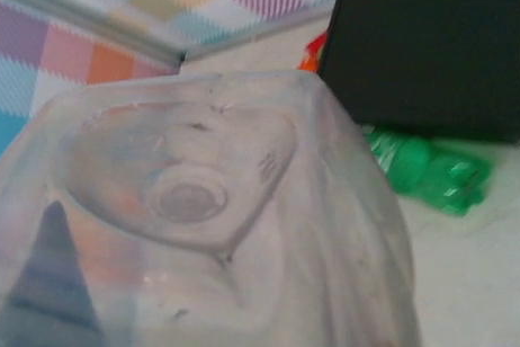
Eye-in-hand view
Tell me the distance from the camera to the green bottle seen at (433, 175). 39.1 centimetres
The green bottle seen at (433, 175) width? 5.2 centimetres
